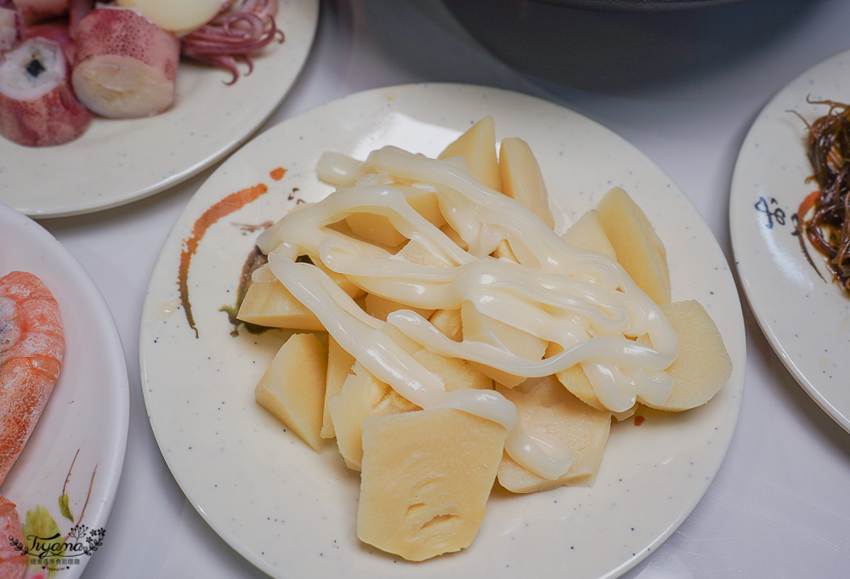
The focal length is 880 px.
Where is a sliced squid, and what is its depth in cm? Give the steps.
Position in the image: (124, 64)
Endpoints: (90, 12), (157, 113)
Apparent size = sqrt((157 - 90)**2 + (113 - 12)**2) = 121 px
Physical size ~ 5.2 cm
Distance from the camera = focal length * physical size / apparent size = 880 * 5.2 / 121 = 37.8 cm
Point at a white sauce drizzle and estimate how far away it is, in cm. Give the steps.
Position in the image: (478, 280)
Endpoints: (288, 215), (669, 385)
Apparent size = sqrt((669 - 288)**2 + (385 - 215)**2) = 417 px
Physical size ~ 14.6 cm
Distance from the camera = focal length * physical size / apparent size = 880 * 14.6 / 417 = 30.8 cm
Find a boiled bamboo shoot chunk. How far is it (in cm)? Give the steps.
Position in the image: (427, 481)
Endpoints: (381, 547), (471, 415)
Apparent size = sqrt((471 - 381)**2 + (547 - 415)**2) = 160 px
Physical size ~ 5.1 cm
Distance from the camera = focal length * physical size / apparent size = 880 * 5.1 / 160 = 28.1 cm
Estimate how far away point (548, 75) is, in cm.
42.2
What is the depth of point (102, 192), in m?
0.35
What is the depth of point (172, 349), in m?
0.31
